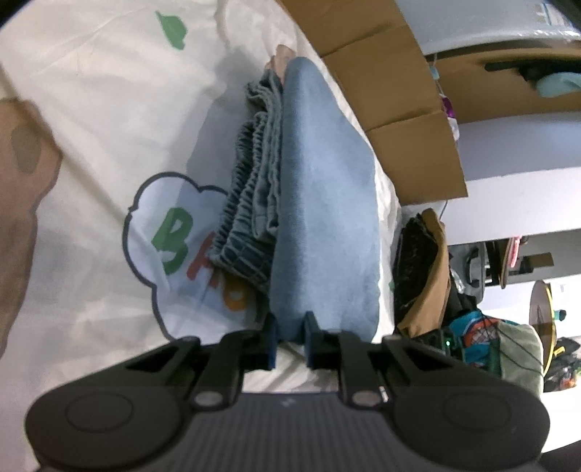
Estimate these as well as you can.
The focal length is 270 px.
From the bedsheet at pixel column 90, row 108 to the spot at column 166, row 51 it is 3.7 inches.
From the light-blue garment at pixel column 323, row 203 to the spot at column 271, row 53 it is 10.4 inches.
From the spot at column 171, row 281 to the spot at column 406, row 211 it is 23.1 inches.
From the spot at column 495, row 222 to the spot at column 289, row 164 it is 28.4 inches.
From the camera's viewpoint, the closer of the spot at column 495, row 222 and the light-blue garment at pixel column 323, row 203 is the light-blue garment at pixel column 323, row 203.
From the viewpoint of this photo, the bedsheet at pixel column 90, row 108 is 4.3 inches away.
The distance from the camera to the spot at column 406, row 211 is 23.6 inches.
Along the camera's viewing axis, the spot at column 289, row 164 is 6.4 inches out.
